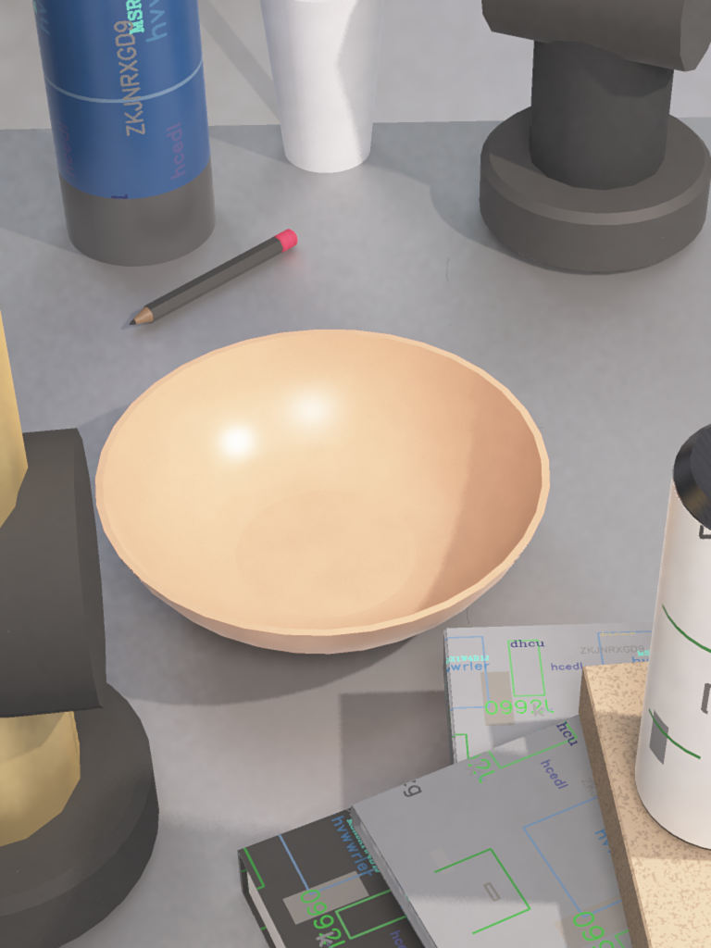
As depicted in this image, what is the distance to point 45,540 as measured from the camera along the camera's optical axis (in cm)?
54.8

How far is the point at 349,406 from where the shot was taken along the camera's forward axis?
81.0 centimetres

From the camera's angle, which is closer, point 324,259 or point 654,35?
point 654,35

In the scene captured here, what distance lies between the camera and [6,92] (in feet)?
7.785

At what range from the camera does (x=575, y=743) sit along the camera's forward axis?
0.624 m

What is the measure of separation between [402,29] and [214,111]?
0.309 metres

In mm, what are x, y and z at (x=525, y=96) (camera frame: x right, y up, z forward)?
(212, 471, 2339)

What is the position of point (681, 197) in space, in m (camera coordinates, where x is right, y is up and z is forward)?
(0.157, 0.133, 0.903)

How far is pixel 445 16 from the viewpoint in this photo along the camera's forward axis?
2.494m

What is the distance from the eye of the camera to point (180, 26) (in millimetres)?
858

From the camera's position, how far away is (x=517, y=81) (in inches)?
93.14

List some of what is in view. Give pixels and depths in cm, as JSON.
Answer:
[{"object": "bowl", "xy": [322, 489], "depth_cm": 79.9}]

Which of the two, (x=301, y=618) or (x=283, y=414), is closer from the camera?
(x=301, y=618)

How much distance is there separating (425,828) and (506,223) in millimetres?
401

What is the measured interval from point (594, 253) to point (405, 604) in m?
0.243

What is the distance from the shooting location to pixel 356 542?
2.541 ft

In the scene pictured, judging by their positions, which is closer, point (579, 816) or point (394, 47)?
point (579, 816)

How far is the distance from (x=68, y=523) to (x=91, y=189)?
0.386m
